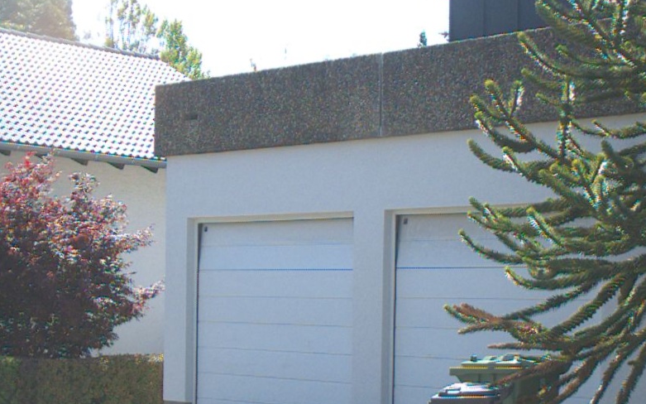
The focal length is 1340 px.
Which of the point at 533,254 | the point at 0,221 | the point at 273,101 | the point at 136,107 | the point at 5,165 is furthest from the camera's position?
the point at 136,107

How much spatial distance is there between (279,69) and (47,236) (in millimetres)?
4440

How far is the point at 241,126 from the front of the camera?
1376cm

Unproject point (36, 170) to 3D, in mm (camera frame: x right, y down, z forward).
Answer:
(-3628, -369, 16933)

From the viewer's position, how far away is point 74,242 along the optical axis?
17.0 meters

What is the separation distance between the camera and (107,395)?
16.6m

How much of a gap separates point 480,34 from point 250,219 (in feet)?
9.81

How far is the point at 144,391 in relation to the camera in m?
17.1

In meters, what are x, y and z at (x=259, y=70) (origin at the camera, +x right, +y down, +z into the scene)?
(-0.65, -1.28, 13.84)

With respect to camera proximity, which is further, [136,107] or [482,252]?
[136,107]

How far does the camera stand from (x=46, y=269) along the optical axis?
16.4 meters

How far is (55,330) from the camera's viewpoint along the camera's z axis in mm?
17063

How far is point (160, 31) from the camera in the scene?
57742mm

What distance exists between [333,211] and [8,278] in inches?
211

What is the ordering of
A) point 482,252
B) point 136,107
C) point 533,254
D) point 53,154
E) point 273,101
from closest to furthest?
point 533,254 < point 482,252 < point 273,101 < point 53,154 < point 136,107

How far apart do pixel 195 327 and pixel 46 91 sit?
951 centimetres

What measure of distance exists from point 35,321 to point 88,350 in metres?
1.23

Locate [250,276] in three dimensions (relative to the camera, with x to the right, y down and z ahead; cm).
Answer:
(-76, 73, 1389)

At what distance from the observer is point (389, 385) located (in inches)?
492

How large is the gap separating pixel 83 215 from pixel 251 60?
462cm

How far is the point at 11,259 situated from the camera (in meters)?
16.5

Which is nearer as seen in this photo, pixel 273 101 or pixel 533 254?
pixel 533 254

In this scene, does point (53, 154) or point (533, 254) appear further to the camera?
point (53, 154)
